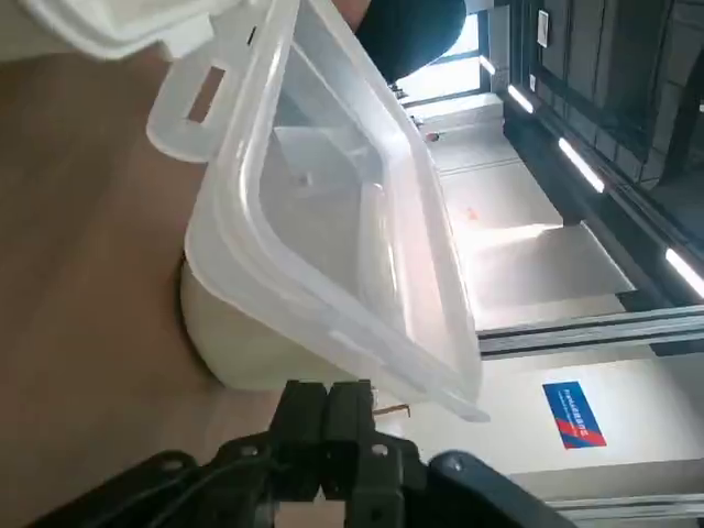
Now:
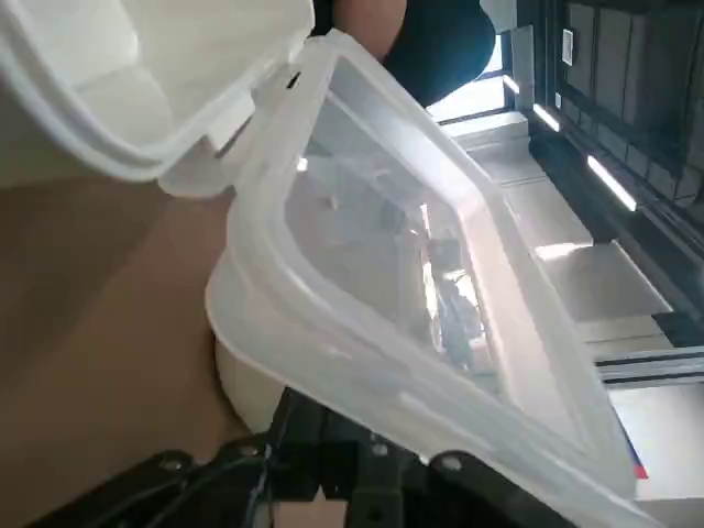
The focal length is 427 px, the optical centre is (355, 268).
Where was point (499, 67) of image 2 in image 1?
[476, 47]
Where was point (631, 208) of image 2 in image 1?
[599, 190]
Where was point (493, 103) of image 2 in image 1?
[469, 85]
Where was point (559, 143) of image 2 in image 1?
[532, 125]
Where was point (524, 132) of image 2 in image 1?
[498, 114]
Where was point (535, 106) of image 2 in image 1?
[510, 87]
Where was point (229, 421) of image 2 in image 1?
[193, 361]
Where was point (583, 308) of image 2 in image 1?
[551, 286]
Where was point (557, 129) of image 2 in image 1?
[530, 111]
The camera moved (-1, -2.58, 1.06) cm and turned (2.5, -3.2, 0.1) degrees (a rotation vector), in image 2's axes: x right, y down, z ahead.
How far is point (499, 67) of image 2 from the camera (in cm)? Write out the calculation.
In image 1: (476, 47)
Lens distortion: small
Without the rotation = (476, 47) rotated by (-2.5, 3.2, -0.1) degrees = (499, 66)
Disparity in y = 66 − 67 = -1 px, too small to triangulate
Depth ≈ 603.4 cm
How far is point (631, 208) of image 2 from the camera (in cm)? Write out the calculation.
In image 1: (599, 190)
Lens distortion: small
Without the rotation = (599, 190) rotated by (-2.5, 3.2, -0.1) degrees = (630, 206)
Disparity in y = 206 − 208 = -2 px, too small to triangulate
Depth ≈ 403.1 cm
